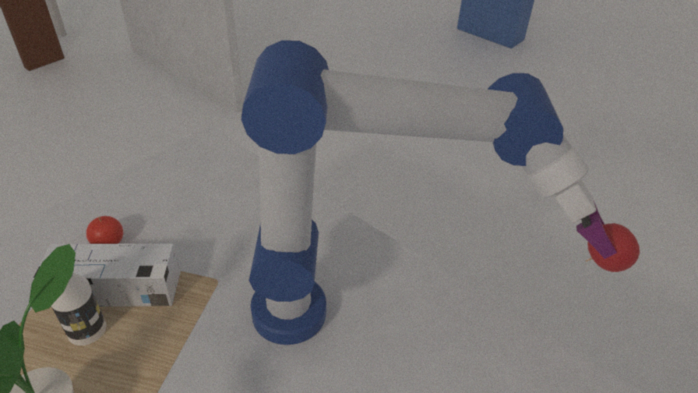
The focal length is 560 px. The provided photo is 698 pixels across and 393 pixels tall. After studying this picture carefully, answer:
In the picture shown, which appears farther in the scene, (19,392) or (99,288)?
(99,288)

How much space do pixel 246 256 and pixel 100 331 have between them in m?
0.264

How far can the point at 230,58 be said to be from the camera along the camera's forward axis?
2528 millimetres

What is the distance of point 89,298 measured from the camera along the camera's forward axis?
818 mm

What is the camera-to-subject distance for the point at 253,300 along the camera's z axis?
885 millimetres

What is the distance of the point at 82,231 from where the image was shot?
1.036 meters

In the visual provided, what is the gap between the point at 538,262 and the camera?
2.039m

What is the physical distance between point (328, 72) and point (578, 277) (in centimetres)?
165.1

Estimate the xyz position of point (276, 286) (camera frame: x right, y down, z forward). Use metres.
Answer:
(-0.103, 0.127, 0.785)

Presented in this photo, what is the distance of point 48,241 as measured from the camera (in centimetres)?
101.5

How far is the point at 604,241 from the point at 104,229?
796 millimetres

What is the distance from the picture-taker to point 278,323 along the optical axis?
853 millimetres

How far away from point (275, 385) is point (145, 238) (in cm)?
39.5

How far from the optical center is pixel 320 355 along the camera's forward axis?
853 mm

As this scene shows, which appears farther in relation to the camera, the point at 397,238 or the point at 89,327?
the point at 397,238

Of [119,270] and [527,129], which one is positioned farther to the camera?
[119,270]

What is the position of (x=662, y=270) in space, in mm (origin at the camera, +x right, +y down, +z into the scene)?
(1142, 268, 2028)

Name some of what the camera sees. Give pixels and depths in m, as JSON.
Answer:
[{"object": "box", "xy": [127, 272], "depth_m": 0.873}, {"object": "bottle", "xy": [79, 312], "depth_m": 0.809}]
